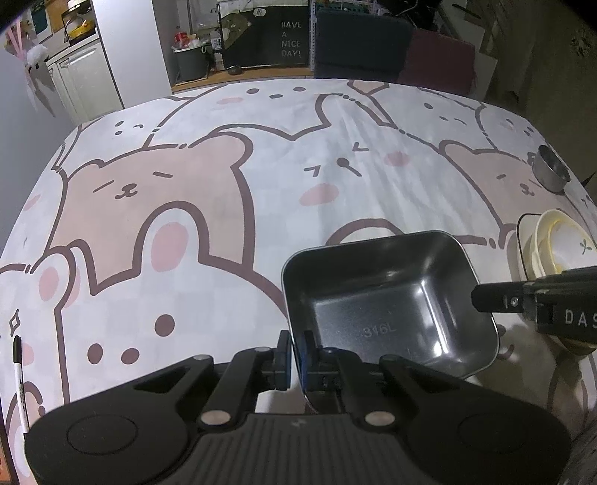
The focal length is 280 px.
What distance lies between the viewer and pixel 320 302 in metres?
0.207

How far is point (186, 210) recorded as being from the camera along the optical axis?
11.84 inches

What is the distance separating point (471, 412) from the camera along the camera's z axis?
0.055 m

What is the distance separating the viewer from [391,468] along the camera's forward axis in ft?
0.140

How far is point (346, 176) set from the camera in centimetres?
32.9

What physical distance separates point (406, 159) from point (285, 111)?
21.5 centimetres

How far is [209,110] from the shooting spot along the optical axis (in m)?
0.419

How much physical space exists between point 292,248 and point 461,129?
1.423 feet

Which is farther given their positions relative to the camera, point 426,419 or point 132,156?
point 132,156

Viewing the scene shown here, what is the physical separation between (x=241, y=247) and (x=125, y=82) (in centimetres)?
221.1

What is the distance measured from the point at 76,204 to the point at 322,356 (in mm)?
422

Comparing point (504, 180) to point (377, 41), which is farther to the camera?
point (377, 41)

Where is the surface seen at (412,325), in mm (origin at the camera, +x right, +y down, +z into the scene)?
(88, 41, 200)

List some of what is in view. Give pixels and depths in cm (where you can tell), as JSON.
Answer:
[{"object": "square steel bowl", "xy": [392, 299], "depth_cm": 20.8}, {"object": "small round steel bowl", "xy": [552, 168]}, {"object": "pen", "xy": [19, 373]}]

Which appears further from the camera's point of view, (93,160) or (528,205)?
(93,160)

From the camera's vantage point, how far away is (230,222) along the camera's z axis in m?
0.292

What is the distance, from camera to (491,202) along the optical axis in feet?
1.058

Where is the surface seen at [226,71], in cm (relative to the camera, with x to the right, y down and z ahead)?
(-54.6, -153.6, 167.2)
